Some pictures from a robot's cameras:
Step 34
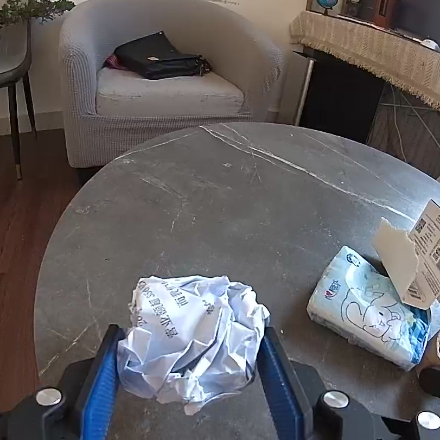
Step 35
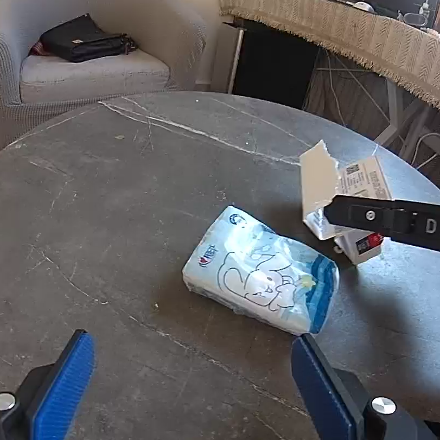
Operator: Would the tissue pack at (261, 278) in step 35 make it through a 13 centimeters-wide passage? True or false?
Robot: true
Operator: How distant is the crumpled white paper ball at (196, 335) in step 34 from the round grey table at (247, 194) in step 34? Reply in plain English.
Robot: Roughly 18.3 centimeters.
